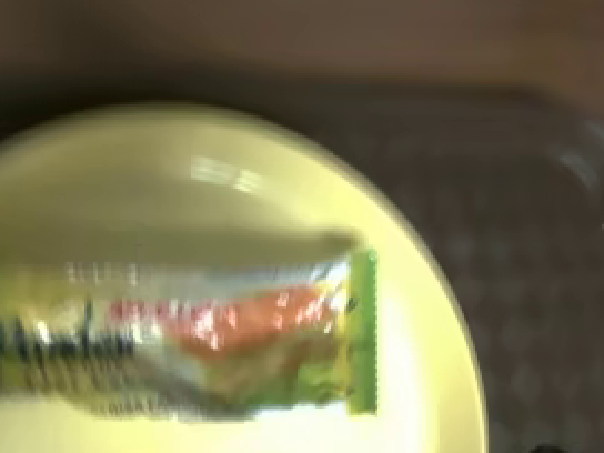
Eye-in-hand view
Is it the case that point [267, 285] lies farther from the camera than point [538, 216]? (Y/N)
N

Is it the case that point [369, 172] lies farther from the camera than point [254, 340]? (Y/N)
Y

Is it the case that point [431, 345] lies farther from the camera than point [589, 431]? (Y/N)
N

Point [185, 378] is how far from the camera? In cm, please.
21.6 cm

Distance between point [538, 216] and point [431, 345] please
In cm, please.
8.5 cm

